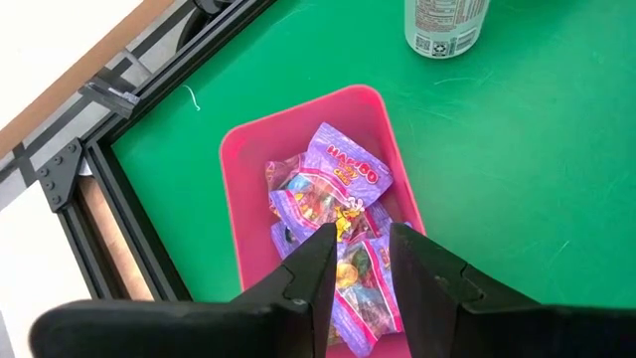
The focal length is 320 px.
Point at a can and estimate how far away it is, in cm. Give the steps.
Pixel: (442, 21)
Edge pixels: (405, 29), (480, 29)
Size in pixels = 480 - 405 = 75 px
Real size ≈ 5.9 cm
Depth = focal length · real size / size in pixels = 320 · 5.9 / 75 = 25.2 cm
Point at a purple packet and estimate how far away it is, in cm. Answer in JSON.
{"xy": [365, 312], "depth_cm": 20.6}
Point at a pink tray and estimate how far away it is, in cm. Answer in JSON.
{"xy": [272, 138], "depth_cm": 25.9}
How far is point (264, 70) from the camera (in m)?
0.34
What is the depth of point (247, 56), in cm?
34.6
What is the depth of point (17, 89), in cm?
44.1
